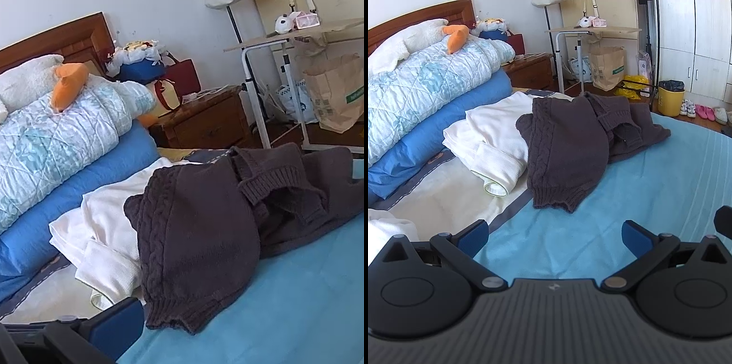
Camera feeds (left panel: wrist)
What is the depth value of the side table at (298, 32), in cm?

approx. 128.0 centimetres

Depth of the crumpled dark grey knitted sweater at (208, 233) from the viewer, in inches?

approx. 18.9 inches

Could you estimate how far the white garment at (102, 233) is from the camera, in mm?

approx. 619 millimetres

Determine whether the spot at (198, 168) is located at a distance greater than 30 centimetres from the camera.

yes

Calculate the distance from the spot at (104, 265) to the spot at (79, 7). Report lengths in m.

approx. 1.299 metres

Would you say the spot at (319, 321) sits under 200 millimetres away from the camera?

no

